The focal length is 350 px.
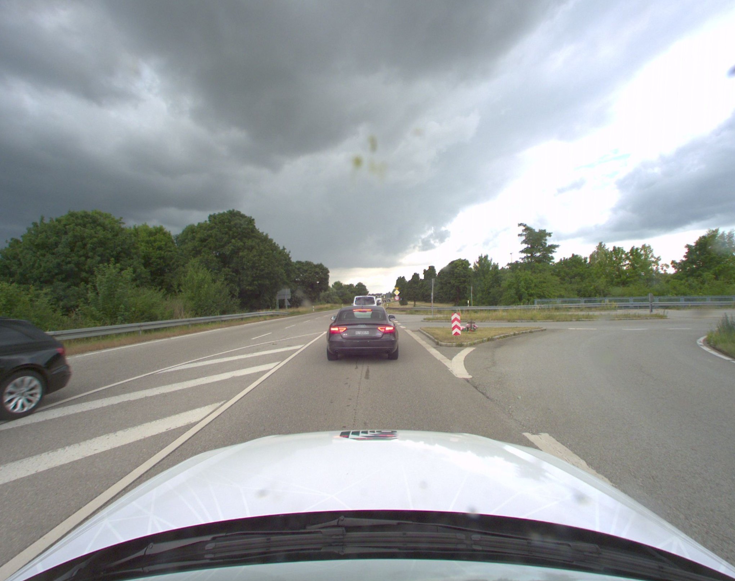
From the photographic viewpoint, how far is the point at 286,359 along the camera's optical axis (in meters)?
9.16

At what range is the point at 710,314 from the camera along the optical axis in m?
26.5

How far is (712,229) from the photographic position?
46934mm

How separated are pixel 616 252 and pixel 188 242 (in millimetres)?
55832

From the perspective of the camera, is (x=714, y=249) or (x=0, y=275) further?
(x=714, y=249)

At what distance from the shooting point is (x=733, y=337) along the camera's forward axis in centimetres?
1163

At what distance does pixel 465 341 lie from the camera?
11641 millimetres

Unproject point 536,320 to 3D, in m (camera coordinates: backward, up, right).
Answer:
(-23.41, -2.00, 11.26)

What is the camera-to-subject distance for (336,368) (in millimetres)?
7790

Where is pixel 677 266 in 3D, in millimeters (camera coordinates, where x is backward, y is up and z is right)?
(-44531, 2898, 39002)

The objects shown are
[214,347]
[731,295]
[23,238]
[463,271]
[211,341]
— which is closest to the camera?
[214,347]

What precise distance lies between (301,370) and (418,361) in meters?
2.88

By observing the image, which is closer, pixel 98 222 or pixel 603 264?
pixel 98 222

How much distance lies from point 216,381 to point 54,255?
3132 cm

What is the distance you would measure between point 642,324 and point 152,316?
27346 mm

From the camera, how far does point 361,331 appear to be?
824cm

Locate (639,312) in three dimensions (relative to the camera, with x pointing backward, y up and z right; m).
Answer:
(-29.57, -1.88, 22.83)

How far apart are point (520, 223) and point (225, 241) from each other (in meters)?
33.5

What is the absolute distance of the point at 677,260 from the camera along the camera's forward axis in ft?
146

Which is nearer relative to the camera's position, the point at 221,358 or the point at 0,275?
the point at 221,358

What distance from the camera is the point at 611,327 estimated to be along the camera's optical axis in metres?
18.6

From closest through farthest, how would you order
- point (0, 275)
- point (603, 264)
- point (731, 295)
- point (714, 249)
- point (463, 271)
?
point (0, 275) < point (731, 295) < point (714, 249) < point (603, 264) < point (463, 271)

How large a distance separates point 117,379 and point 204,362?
203cm
